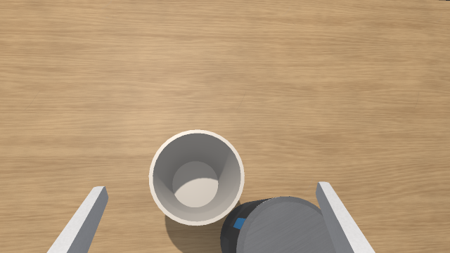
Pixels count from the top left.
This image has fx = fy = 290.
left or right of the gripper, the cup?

left

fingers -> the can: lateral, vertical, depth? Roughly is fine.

4 centimetres to the right, 8 centimetres down, 4 centimetres forward

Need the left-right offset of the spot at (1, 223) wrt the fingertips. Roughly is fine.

20 centimetres to the left

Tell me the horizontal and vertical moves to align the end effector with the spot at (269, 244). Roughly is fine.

4 centimetres to the right, 8 centimetres down

